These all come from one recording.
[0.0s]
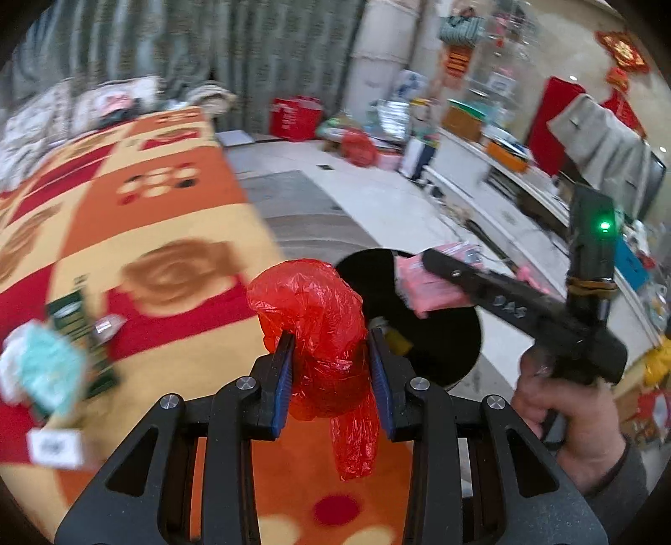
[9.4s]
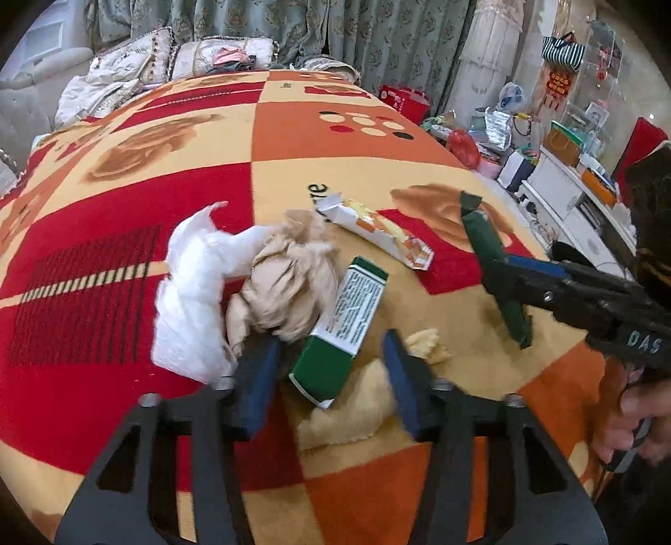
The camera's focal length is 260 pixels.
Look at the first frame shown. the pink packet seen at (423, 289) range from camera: 19.2 centimeters
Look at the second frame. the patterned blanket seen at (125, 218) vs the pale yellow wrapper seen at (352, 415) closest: the pale yellow wrapper
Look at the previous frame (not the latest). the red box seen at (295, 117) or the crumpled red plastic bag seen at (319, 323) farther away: the red box
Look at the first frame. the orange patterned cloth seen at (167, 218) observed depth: 29.1 centimeters
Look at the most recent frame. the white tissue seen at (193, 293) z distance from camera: 9.8 centimeters
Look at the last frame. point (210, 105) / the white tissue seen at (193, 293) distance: 46.5 centimeters
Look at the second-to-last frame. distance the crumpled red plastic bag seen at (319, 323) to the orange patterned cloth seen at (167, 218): 29.6 centimeters
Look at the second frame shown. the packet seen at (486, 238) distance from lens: 11.8 centimeters
